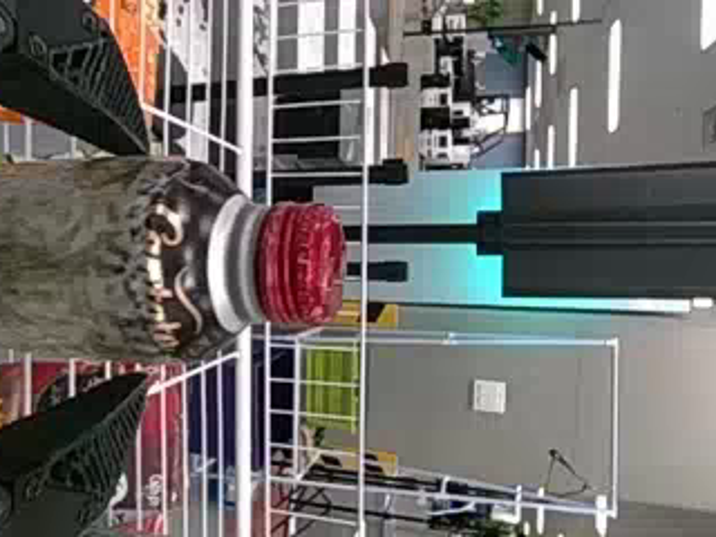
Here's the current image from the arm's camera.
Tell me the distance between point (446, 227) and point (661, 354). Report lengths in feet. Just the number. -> 3.7
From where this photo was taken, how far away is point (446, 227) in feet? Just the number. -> 4.0
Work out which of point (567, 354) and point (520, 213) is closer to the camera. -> point (520, 213)
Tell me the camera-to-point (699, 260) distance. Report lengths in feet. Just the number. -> 3.8
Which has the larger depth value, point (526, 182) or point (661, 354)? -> point (661, 354)
